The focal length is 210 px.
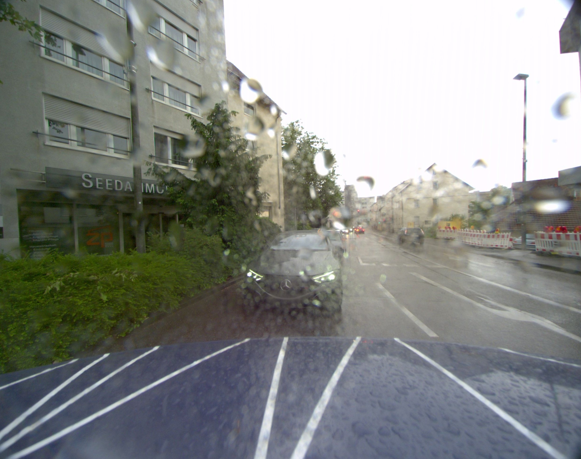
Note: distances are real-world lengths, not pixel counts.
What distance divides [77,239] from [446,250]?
28.6m

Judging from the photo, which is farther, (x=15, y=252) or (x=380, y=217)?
(x=380, y=217)

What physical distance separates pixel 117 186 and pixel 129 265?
5.08 meters

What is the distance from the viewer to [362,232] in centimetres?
4878

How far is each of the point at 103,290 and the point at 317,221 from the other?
37.2 metres

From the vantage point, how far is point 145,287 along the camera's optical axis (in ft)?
11.9

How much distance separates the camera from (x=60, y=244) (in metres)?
8.45

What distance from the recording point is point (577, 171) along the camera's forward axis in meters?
9.02

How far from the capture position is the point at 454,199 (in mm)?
35623

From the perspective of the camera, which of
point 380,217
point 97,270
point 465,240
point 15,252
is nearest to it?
point 97,270

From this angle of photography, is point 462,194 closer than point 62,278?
No

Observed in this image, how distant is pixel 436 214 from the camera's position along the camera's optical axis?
119 feet

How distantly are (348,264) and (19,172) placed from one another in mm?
11407

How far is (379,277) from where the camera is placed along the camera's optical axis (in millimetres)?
7414

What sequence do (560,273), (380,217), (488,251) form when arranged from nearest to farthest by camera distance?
(560,273) < (488,251) < (380,217)

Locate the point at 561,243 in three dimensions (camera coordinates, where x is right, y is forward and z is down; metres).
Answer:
(11.85, 9.63, 0.61)

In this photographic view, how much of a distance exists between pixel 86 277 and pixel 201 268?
7.73 ft

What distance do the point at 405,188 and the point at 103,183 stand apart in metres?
40.0

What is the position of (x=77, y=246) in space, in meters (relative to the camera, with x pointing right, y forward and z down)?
(-8.92, 8.83, 0.72)

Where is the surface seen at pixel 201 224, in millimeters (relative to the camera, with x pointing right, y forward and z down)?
(-2590, 6201, -156)

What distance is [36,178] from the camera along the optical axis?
244 inches

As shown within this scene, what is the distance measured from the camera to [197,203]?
22.9 ft

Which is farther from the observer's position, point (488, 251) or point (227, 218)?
point (488, 251)
